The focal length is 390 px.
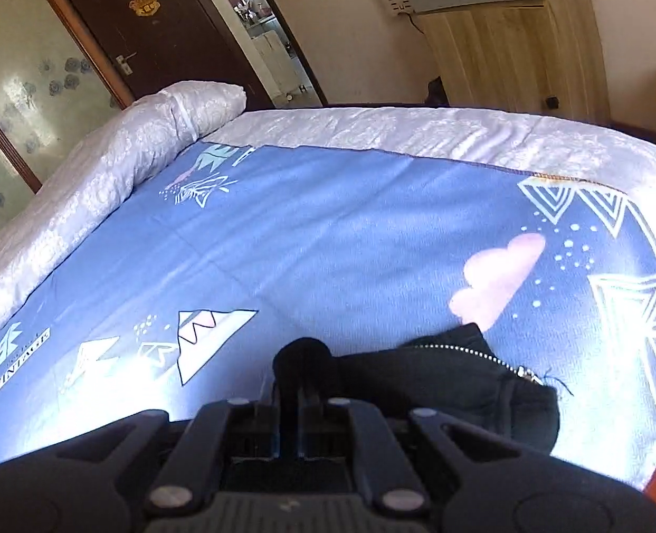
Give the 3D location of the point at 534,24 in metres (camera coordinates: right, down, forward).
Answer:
(0.473, -0.541, 0.668)

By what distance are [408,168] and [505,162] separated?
4.36 inches

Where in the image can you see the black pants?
(453, 384)

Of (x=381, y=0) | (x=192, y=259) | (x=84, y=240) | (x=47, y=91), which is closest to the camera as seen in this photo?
(x=192, y=259)

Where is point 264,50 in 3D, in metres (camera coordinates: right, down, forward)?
(-0.453, -1.690, 2.721)

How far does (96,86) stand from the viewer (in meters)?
1.77

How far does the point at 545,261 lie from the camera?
9.23 inches

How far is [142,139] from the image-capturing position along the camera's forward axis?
0.83 metres

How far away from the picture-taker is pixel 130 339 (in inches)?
16.16

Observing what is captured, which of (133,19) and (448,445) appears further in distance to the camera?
(133,19)

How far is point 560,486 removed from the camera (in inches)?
2.08

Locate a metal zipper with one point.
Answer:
(501, 363)

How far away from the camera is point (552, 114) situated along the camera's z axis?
80.3cm

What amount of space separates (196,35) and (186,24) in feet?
0.36

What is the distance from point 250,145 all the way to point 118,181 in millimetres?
348

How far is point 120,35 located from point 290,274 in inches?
95.52

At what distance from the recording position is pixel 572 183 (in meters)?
0.26

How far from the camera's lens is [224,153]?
75.0 cm

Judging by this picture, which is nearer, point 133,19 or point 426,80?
point 426,80
